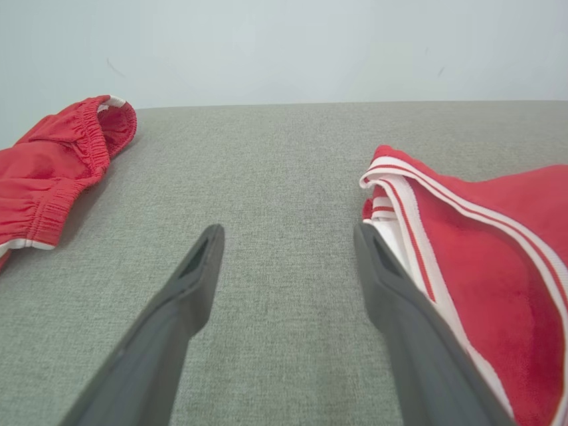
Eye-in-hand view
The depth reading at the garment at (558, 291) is 139 millimeters.
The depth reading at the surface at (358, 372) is 153 millimeters.
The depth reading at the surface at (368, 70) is 583 millimeters.
